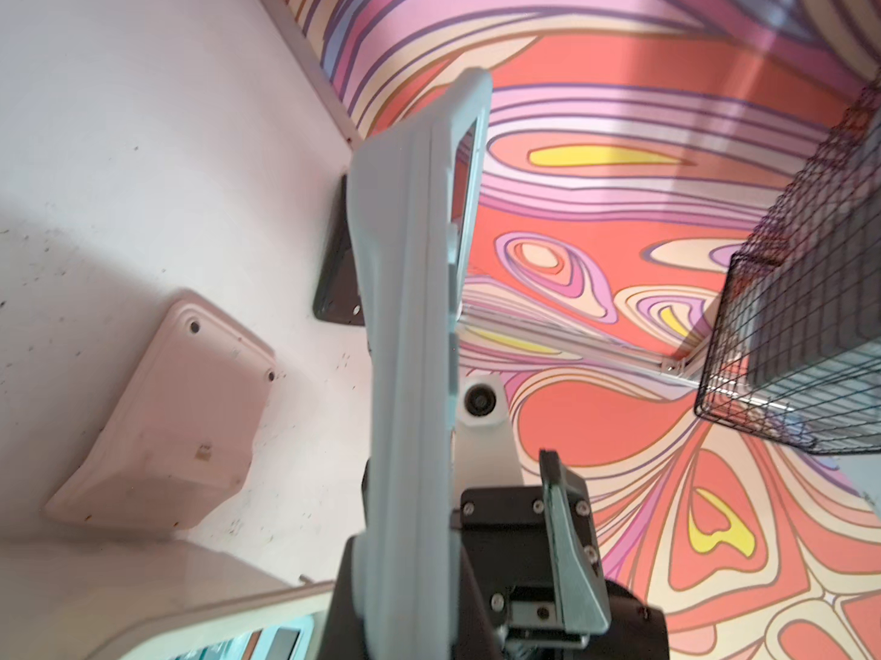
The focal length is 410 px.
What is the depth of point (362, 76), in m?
0.38
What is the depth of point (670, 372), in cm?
72.5
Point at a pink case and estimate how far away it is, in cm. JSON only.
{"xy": [167, 463], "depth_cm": 26.7}
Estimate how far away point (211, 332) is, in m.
0.30
